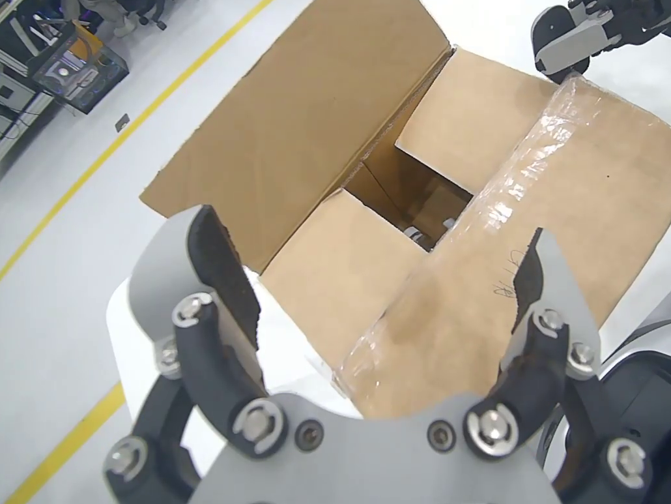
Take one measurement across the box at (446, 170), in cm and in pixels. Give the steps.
True size: about 30.6 cm
Endpoints: (304, 333), (530, 76)
Size in the image = sqrt((530 - 304)^2 + (333 - 76)^2) = 342 px
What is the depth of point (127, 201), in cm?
166.9
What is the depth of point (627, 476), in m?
0.060
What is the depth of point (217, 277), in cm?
9.5
